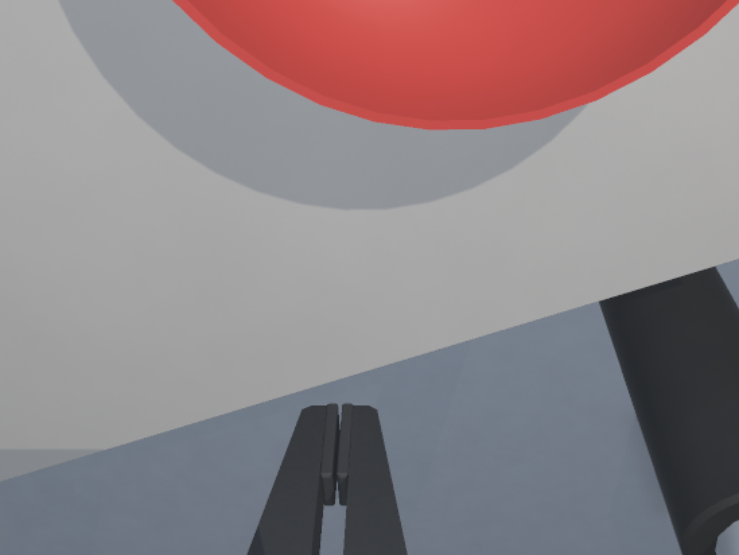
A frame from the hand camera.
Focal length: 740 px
[INFO] viewer distance to the spot at pixel <420, 408>: 1.53 m
[INFO] the spot at pixel <483, 532> camera distance: 1.79 m
[INFO] the spot at pixel <699, 465> or the spot at pixel <533, 447> farther away: the spot at pixel <533, 447>
[INFO] viewer distance to the spot at pixel <193, 476>: 1.68 m
[INFO] the spot at pixel <658, 155> depth from viewpoint: 0.28 m
[INFO] depth of the spot at pixel <619, 349>: 0.52 m
